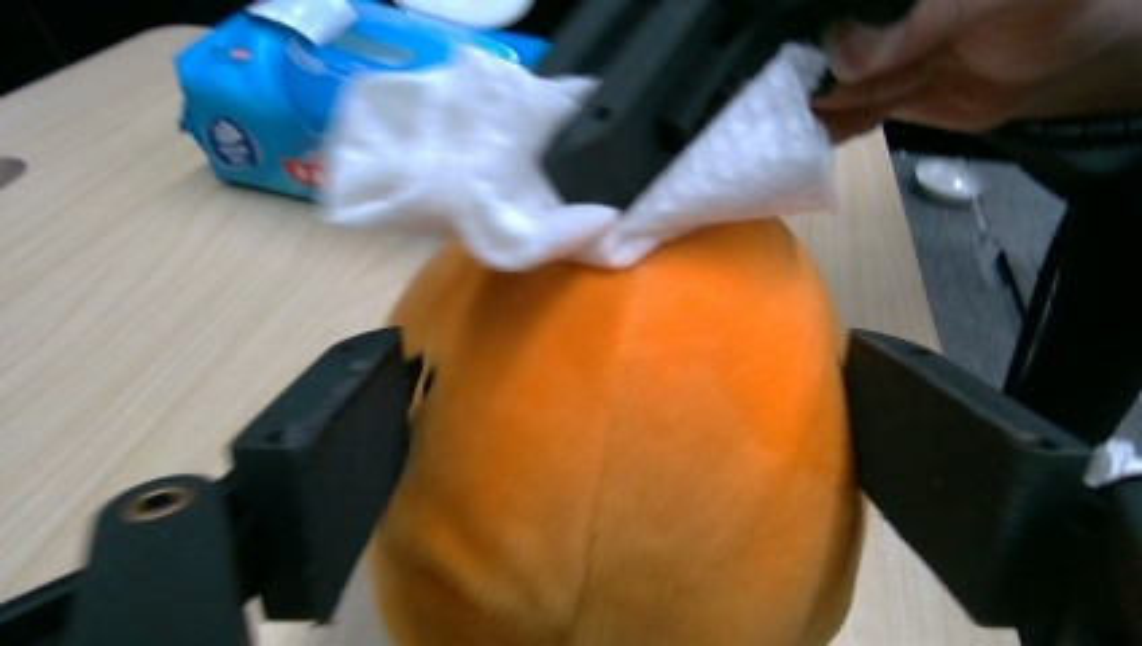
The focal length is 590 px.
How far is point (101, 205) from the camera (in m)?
0.315
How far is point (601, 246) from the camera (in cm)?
9.2
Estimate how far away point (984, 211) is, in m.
1.409
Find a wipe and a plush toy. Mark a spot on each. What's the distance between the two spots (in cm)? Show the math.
Wipe: pixel (418, 181), depth ≈ 7.3 cm
Plush toy: pixel (623, 510), depth ≈ 7.2 cm
Difference in the image plane ≈ 4.8 cm
Depth difference = 7.3 - 7.2 = 0.1 cm
Distance = sqrt(difference in the image plane^2 + depth difference^2) = sqrt(4.8^2 + 0.1^2) = 4.8 cm
